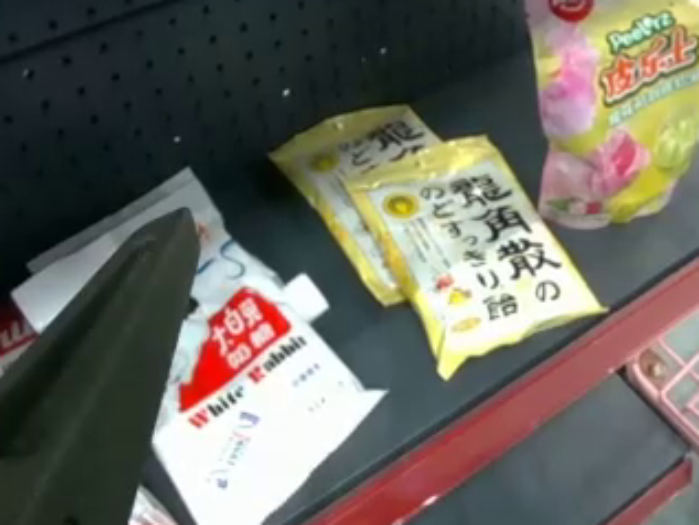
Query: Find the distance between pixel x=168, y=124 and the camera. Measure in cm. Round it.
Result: 57cm
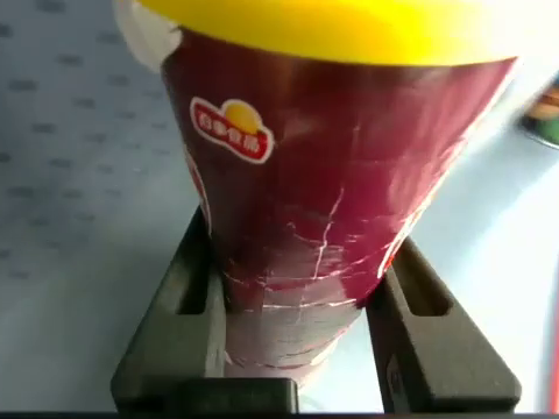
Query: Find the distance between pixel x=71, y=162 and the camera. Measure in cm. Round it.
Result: 21cm
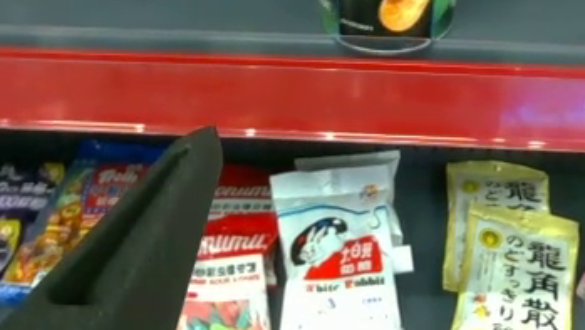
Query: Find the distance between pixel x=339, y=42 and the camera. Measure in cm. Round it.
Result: 26cm
